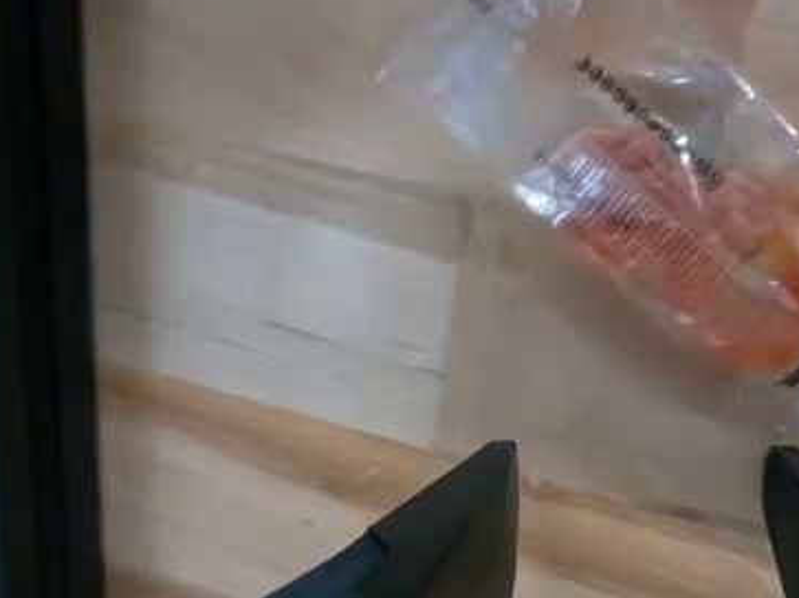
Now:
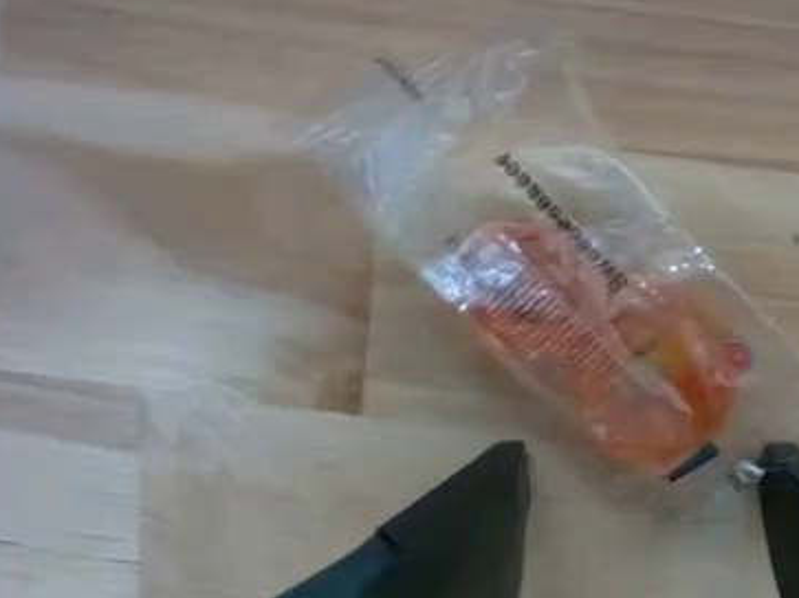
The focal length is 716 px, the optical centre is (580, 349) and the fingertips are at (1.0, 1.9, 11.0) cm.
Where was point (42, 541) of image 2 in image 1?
[360, 344]
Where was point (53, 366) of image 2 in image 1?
[382, 164]
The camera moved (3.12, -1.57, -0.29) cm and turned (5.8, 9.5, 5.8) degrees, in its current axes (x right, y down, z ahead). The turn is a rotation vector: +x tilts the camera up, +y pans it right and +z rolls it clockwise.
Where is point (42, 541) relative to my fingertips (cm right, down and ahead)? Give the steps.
Same point in image 1: (360, 344)
Lens distortion: small
With the camera's turn undone = (360, 344) rotated by (-5.8, -9.5, -5.8) degrees = (224, 449)
Shift in x = 224 - 42 = 182 px
Pixels from centre = 224 - 580 = -356 px
Depth = (focal length * move right - pixels from centre * move ahead) / shift = (716 * 3.12 - (-356) * (-0.29)) / 182 = (2233.92 - 103.24) / 182 = 2130.68 / 182 = 11.7 cm
Right of the camera = (x - centre x) * depth / focal length = (42 - 580) * 11.7 / 716 = -8.8 cm
Down from the camera = (y - centre y) * depth / focal length = (541 - 349) * 11.7 / 716 = 3.1 cm
From the fingertips = (right, down, depth) - fingertips = (-8.8, 3.1, 11.7) - (1.0, 1.9, 11.0) = (-9.8, 1.2, 0.7) cm
If I closed now, would that point be between the fingertips? no
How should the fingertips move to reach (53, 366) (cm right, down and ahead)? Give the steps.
Same point in image 1: (382, 164)
Lens distortion: small
With the camera's turn undone = (382, 164) rotated by (-5.8, -9.5, -5.8) degrees = (237, 258)
Shift in x = 237 - 53 = 184 px
Pixels from centre = 237 - 580 = -343 px
Depth = (focal length * move right - pixels from centre * move ahead) / shift = (716 * 3.12 - (-343) * (-0.29)) / 184 = (2233.92 - 99.47) / 184 = 2134.45 / 184 = 11.6 cm
Right of the camera ≈ -8.7 cm
Down from the camera ≈ 0.3 cm
From the fingertips = (right, down, depth) - fingertips = (-8.7, 0.3, 11.6) - (1.0, 1.9, 11.0) = (-9.7, -1.6, 0.6) cm
If I closed now, would that point be between the fingertips? no
